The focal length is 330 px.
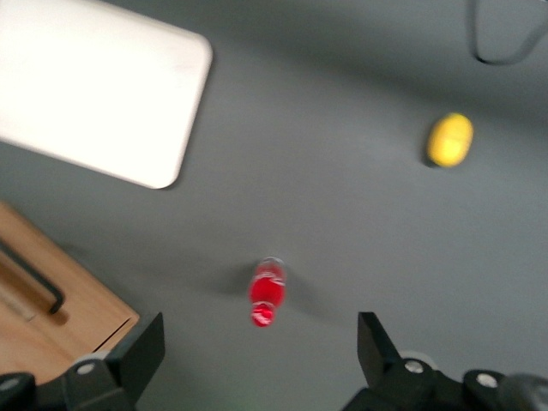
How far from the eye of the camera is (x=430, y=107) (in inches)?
22.28

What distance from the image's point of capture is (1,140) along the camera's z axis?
0.589 metres

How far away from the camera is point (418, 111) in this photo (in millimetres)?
567

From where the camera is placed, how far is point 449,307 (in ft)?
2.011

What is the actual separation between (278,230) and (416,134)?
0.971ft

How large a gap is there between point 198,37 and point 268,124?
0.618 feet

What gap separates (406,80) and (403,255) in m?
0.309

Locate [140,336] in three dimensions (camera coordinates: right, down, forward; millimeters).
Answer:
(-49, 48, 119)

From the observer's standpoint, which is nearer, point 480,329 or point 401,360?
point 401,360

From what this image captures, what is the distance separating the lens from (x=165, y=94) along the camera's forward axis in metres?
0.573

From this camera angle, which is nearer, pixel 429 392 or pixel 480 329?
pixel 429 392

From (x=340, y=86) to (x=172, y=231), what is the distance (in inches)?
15.46

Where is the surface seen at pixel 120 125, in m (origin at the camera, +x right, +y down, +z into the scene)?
(-0.270, -0.141, 0.581)

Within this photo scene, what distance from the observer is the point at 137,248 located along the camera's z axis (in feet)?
2.008

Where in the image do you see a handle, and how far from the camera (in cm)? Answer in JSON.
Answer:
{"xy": [38, 277], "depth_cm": 51.8}

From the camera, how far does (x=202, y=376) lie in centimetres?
64.4

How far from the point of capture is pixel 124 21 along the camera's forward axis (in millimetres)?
557

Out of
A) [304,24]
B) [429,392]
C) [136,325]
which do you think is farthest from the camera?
[304,24]

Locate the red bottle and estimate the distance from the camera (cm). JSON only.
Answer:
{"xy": [266, 291], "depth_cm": 48.0}
